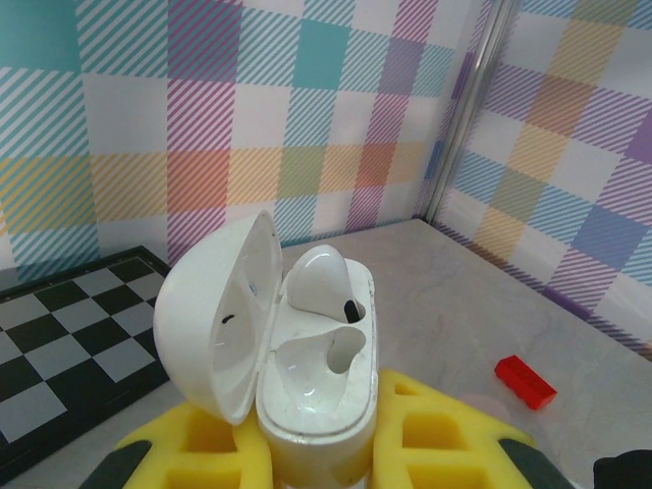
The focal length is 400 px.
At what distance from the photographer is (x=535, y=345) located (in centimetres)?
57.8

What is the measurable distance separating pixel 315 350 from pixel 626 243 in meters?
0.785

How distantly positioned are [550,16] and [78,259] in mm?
842

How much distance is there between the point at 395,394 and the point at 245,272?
0.036 m

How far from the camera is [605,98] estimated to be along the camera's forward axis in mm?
652

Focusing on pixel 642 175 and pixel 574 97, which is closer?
pixel 642 175

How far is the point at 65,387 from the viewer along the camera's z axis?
33.6cm

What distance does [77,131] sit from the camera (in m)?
0.431

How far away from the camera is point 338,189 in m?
0.732

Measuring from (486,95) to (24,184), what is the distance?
2.600 ft

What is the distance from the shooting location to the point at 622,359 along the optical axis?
1.942 feet

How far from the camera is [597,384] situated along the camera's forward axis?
0.531 meters

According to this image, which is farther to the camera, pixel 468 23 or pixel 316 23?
pixel 468 23

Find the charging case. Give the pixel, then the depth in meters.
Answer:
(311, 408), 0.063 meters

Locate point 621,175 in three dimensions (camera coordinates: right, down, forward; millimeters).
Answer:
(499, -116, 654)

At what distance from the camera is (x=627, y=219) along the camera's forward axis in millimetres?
658

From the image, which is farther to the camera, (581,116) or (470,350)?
(581,116)

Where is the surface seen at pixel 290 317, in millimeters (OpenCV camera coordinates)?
(-6, 14, 79)
